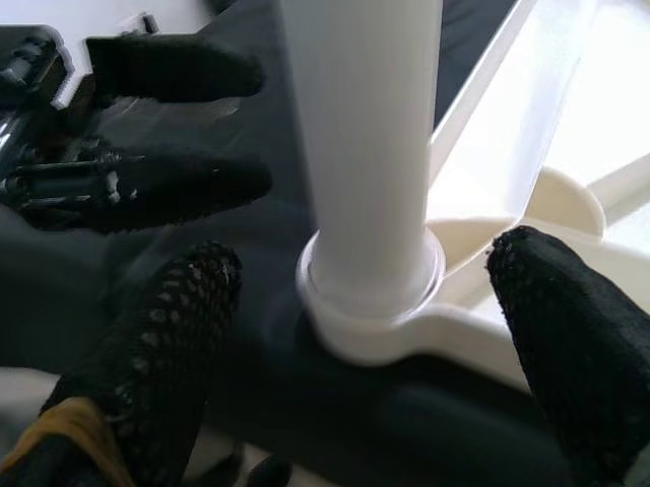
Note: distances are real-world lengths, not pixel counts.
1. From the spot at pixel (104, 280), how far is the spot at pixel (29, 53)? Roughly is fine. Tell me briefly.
Looks like 14 cm.
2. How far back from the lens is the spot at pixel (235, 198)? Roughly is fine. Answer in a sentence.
I'd say 15 cm.
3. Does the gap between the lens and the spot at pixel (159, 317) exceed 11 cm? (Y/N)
N
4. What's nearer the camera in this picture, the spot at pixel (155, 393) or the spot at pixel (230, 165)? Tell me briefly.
The spot at pixel (155, 393).
